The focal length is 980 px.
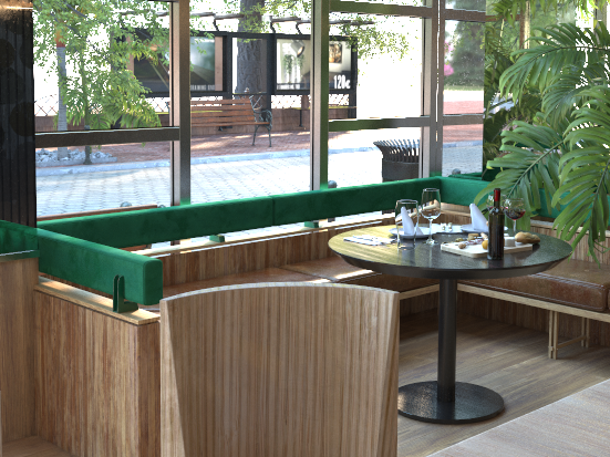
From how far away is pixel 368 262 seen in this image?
4067 millimetres

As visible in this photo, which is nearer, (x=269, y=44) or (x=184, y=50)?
(x=184, y=50)

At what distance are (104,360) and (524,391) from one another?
2.05 m

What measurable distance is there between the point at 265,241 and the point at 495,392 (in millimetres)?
1469

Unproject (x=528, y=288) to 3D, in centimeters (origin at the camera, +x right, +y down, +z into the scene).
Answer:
(119, 32, 520)

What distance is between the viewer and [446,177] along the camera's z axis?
6.20 m

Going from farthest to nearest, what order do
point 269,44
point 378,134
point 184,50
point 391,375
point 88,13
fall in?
point 378,134 > point 269,44 > point 184,50 > point 88,13 > point 391,375

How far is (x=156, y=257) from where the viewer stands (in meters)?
4.86

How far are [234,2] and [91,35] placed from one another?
0.87m

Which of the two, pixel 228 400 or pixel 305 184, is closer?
pixel 228 400

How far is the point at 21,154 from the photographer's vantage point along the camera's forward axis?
406 centimetres

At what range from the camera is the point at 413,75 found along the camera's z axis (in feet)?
20.4

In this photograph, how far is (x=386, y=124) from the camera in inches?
237

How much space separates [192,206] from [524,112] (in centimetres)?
250

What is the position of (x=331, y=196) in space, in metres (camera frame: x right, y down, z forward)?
(0.15, -0.18, 5.58)

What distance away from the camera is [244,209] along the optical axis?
517 cm

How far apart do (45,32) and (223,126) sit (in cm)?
110

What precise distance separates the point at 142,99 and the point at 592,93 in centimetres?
241

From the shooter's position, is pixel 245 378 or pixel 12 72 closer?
pixel 245 378

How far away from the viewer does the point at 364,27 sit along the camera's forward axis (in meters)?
5.86

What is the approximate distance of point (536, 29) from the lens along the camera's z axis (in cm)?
587

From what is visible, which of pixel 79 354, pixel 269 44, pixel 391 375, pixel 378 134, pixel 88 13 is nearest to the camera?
pixel 391 375

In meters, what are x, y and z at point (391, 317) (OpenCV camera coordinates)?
(0.17, 0.17, 1.91)
